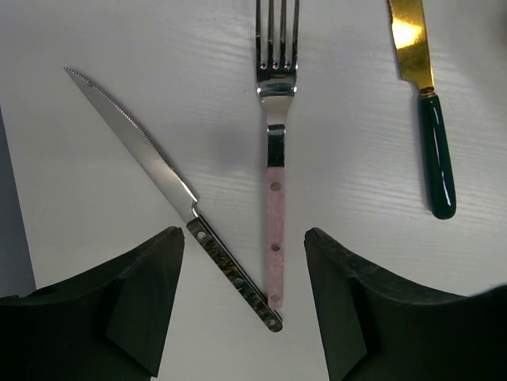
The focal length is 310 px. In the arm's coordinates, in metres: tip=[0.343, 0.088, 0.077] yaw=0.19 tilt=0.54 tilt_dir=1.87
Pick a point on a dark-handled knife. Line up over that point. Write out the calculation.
Dark-handled knife: at (171, 190)
Spot straight below the gripper: (252, 188)
Offset right in the picture ≈ -0.055 m
Offset up in the picture ≈ -0.003 m
Picture right, in the arm's axes = (cos(yaw), sin(yaw)) = (cos(0.19), sin(0.19)) = (0.982, 0.189)
Picture up, in the arm's axes = (-sin(yaw), cos(yaw)) = (-0.189, 0.982)
Move = offset right * picture right + offset up * picture up = -0.055 * (0.982, 0.189) + (-0.003) * (-0.189, 0.982) = (-0.053, -0.013) m
Target = tip + move = (0.343, 0.088) + (-0.053, -0.013) = (0.290, 0.075) m
Length of the move = sqrt((-0.053)^2 + (-0.013)^2) = 0.055 m
Lined up before the move (within 0.02 m)? 0.055 >= 0.02, so no
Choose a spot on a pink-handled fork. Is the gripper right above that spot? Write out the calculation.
Pink-handled fork: at (274, 199)
Spot straight below the gripper: (252, 188)
Offset right in the picture ≈ 0.014 m
Offset up in the picture ≈ -0.007 m
Picture right, in the arm's axes = (cos(yaw), sin(yaw)) = (cos(0.19), sin(0.19)) = (0.982, 0.189)
Picture up, in the arm's axes = (-sin(yaw), cos(yaw)) = (-0.189, 0.982)
Move = offset right * picture right + offset up * picture up = 0.014 * (0.982, 0.189) + (-0.007) * (-0.189, 0.982) = (0.015, -0.004) m
Target = tip + move = (0.343, 0.088) + (0.015, -0.004) = (0.358, 0.084) m
Length of the move = sqrt(0.015^2 + (-0.004)^2) = 0.016 m
Lined up (within 0.02 m)? 0.016 < 0.02, so yes
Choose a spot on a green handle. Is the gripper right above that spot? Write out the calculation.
Green handle: at (424, 102)
Spot straight below the gripper: (252, 188)
Offset right in the picture ≈ 0.098 m
Offset up in the picture ≈ 0.055 m
Picture right, in the arm's axes = (cos(yaw), sin(yaw)) = (cos(0.19), sin(0.19)) = (0.982, 0.189)
Picture up, in the arm's axes = (-sin(yaw), cos(yaw)) = (-0.189, 0.982)
Move = offset right * picture right + offset up * picture up = 0.098 * (0.982, 0.189) + 0.055 * (-0.189, 0.982) = (0.086, 0.073) m
Target = tip + move = (0.343, 0.088) + (0.086, 0.073) = (0.429, 0.161) m
Length of the move = sqrt(0.086^2 + 0.073^2) = 0.113 m
Lined up (within 0.02 m)? 0.113 >= 0.02, so no
